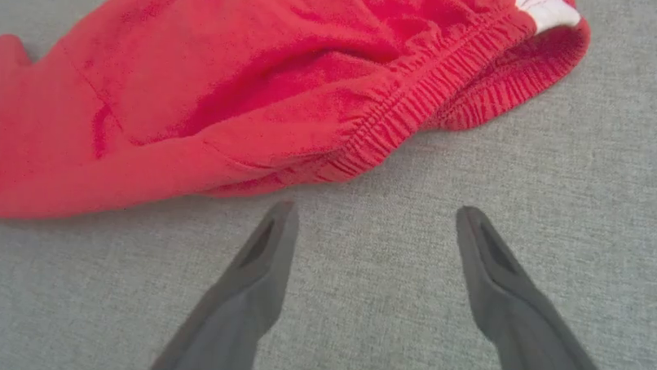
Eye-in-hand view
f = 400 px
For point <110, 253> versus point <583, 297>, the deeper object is point <110, 253>.
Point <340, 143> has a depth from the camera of 137mm.
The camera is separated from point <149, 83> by 180mm.
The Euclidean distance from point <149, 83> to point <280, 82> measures 60mm.
